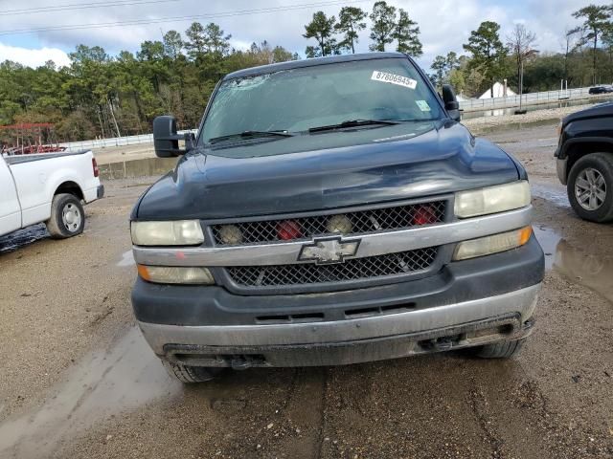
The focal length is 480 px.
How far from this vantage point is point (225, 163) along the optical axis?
2.63 m

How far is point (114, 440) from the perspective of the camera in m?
2.57

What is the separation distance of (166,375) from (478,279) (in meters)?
2.10

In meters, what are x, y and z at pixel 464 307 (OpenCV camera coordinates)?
(0.70, 0.34, 2.14)

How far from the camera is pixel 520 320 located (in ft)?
7.45

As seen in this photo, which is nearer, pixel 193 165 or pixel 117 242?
pixel 193 165

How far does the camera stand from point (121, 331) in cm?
395

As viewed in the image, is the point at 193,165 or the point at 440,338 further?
the point at 193,165

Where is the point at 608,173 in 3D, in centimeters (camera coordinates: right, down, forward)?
(328, -61, 526)

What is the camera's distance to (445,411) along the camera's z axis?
251cm

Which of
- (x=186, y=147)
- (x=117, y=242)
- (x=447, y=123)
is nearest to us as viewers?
(x=447, y=123)

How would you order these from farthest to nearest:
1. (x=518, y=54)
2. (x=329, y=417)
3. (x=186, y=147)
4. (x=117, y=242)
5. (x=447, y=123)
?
1. (x=518, y=54)
2. (x=117, y=242)
3. (x=186, y=147)
4. (x=447, y=123)
5. (x=329, y=417)

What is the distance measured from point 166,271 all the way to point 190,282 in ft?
0.45

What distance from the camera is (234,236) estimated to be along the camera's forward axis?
225 cm

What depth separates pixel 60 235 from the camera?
7.46 metres

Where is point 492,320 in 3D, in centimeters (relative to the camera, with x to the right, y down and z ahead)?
(85, 42, 220)

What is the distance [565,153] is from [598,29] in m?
85.8

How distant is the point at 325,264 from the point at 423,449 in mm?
990

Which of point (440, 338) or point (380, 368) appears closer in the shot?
point (440, 338)

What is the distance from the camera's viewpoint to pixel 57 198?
7414 millimetres

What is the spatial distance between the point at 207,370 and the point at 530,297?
1798 mm

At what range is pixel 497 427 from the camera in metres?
2.35

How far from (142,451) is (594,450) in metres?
2.14
